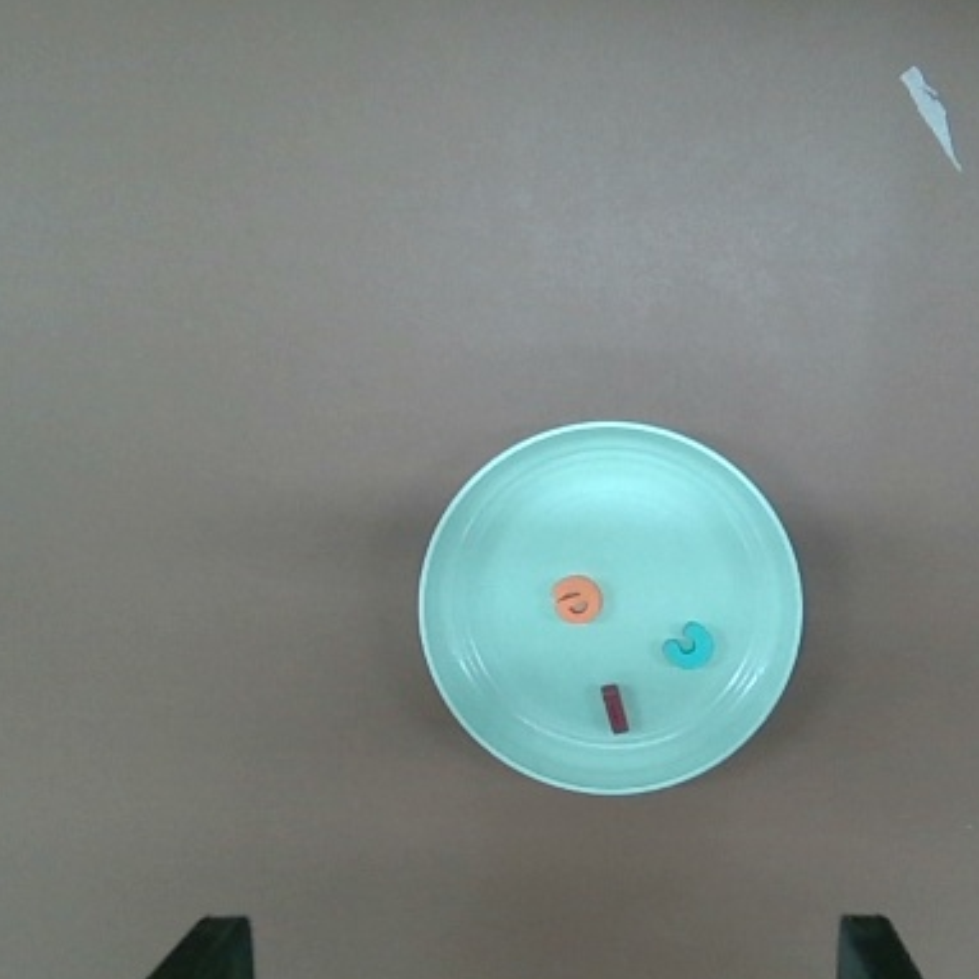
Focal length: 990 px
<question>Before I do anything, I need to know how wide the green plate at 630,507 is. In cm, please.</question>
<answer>Somewhere near 19.7 cm.</answer>
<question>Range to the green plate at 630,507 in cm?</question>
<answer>It's about 52.0 cm away.</answer>
